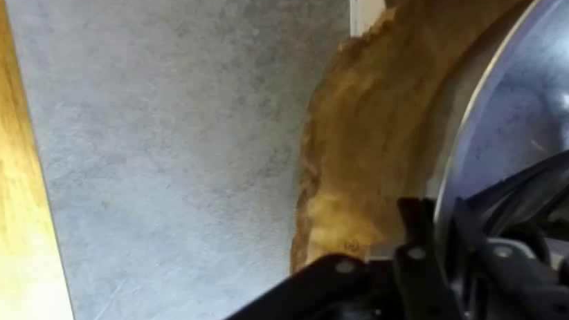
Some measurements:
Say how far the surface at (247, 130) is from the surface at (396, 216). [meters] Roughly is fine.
0.09 m
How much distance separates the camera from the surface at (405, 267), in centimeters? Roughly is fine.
12 cm
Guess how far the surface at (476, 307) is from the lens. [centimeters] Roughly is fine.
13 cm
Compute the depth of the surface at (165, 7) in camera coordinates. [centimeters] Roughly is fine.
22 cm
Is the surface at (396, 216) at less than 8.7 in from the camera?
Yes
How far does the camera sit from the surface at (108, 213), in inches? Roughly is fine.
9 in
